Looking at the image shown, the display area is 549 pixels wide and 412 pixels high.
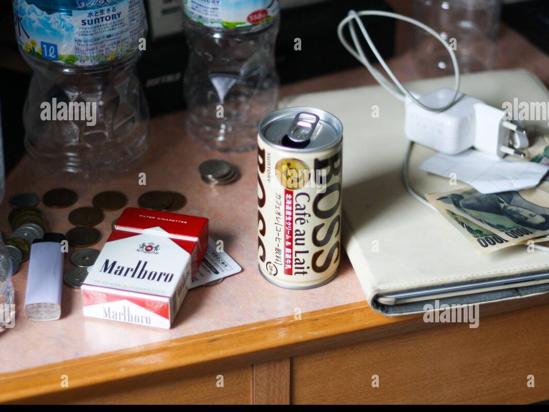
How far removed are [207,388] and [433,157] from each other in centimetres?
36

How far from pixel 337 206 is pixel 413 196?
0.14 m

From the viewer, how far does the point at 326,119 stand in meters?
0.67

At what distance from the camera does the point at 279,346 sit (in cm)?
67

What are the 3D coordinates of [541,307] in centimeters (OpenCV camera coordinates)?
(28, 11, 77)

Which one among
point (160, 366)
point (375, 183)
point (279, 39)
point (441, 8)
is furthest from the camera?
point (441, 8)

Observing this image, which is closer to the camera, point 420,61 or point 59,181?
point 59,181

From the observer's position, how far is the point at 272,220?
2.21ft

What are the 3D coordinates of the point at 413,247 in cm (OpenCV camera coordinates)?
(13, 4, 72)

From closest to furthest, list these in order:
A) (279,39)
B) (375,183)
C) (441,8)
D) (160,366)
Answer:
(160,366) < (375,183) < (279,39) < (441,8)

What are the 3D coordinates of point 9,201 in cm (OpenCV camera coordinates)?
(-29, -1, 82)

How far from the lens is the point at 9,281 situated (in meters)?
0.72

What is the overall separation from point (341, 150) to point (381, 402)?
0.95ft

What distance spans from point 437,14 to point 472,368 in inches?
25.0

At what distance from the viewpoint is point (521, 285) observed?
2.30 ft

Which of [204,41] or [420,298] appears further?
[204,41]

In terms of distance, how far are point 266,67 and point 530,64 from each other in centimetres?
39

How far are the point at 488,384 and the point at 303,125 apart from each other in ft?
1.21

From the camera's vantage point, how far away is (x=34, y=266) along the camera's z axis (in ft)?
2.35

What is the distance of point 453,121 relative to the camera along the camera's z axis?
82cm

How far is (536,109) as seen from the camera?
0.92 meters

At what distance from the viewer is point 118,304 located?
662 millimetres

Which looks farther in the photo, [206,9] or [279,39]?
[279,39]
